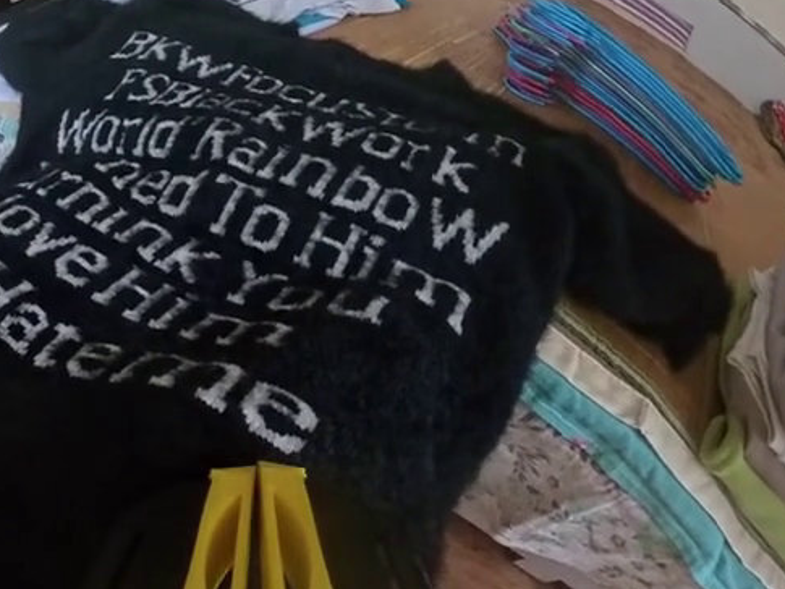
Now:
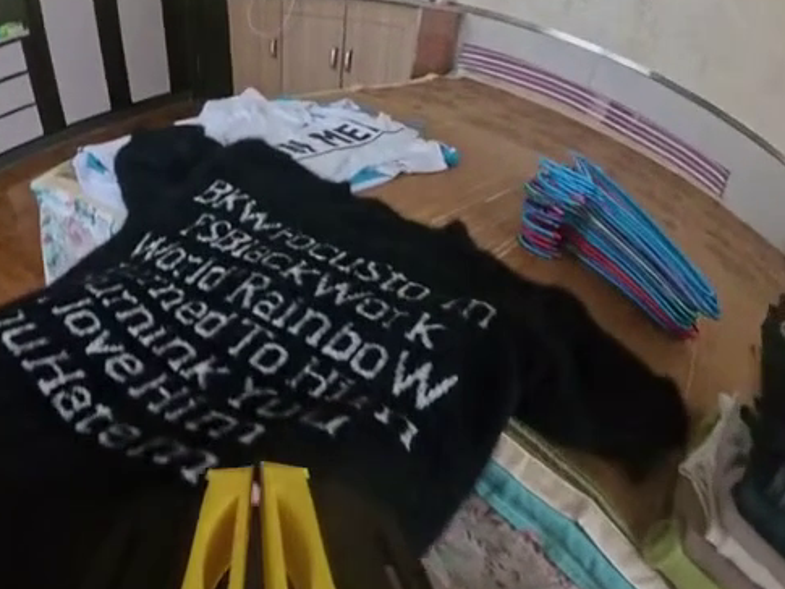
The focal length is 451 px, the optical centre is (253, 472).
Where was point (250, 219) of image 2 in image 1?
[191, 66]
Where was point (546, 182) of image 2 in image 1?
[535, 16]
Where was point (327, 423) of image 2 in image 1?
[364, 308]
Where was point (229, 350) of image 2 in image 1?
[211, 227]
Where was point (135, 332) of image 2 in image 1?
[86, 218]
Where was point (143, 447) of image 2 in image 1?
[130, 367]
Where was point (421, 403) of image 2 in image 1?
[472, 257]
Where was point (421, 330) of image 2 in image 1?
[449, 170]
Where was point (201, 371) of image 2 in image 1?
[183, 258]
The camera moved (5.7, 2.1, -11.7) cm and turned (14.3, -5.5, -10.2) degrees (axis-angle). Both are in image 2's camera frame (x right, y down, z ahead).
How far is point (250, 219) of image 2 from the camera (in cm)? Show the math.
Match in image 1: (191, 66)
Lens distortion: too large to triangulate
Depth ≈ 64.1 cm
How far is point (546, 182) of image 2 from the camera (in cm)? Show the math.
Match in image 1: (535, 16)
Lens distortion: too large to triangulate
Depth ≈ 57.1 cm
